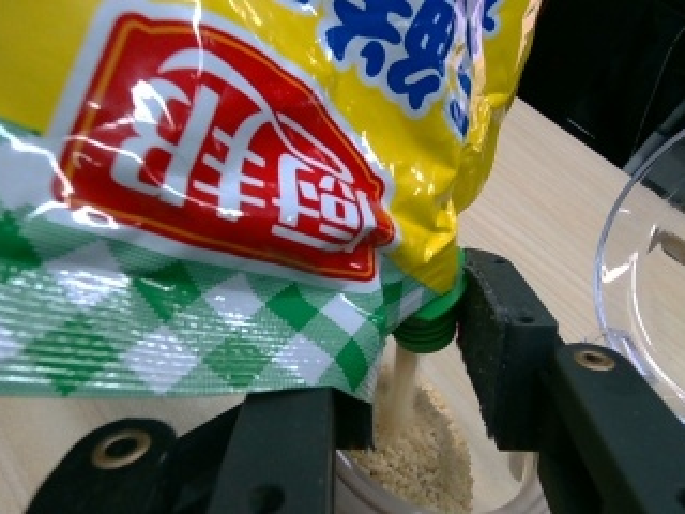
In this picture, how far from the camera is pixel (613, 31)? about 63.0 in
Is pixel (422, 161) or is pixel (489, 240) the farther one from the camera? pixel (489, 240)
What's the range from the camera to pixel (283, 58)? about 2.5 in
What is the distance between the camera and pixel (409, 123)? about 2.9 in
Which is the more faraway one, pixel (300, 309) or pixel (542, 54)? pixel (542, 54)
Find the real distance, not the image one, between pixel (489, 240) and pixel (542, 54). about 73.1 in
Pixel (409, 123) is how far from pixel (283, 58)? about 0.9 in
